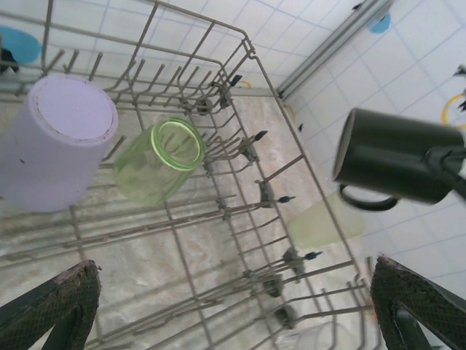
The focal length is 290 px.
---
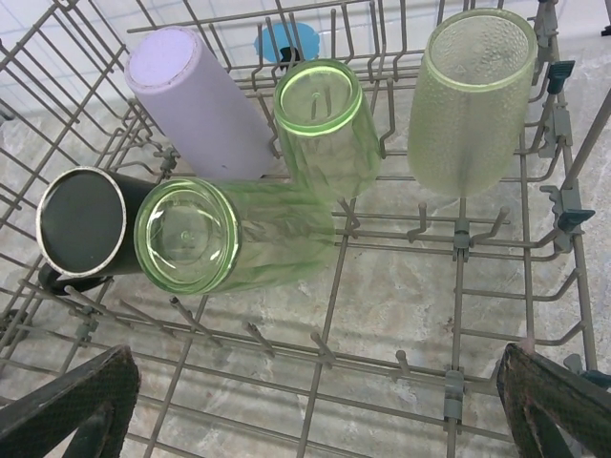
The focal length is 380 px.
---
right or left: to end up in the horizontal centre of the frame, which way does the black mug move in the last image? right
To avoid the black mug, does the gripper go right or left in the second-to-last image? left
